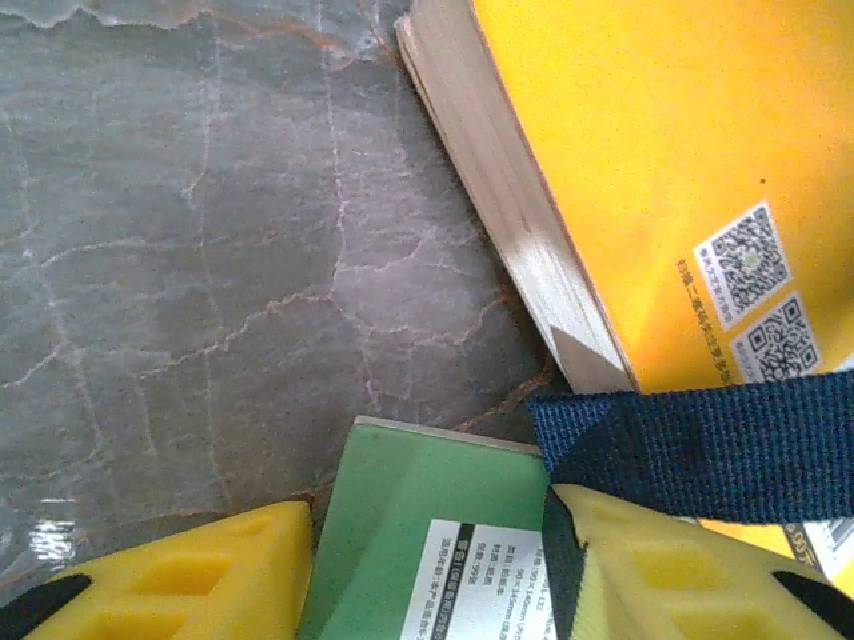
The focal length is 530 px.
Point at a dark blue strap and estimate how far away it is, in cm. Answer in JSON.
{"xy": [749, 452], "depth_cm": 7.4}
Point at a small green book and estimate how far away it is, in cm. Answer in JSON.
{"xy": [410, 483], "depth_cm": 8.5}
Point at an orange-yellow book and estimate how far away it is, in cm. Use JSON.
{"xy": [650, 152], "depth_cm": 7.7}
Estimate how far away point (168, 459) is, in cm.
8.6
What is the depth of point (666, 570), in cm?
7.2
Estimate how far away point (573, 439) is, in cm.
8.4
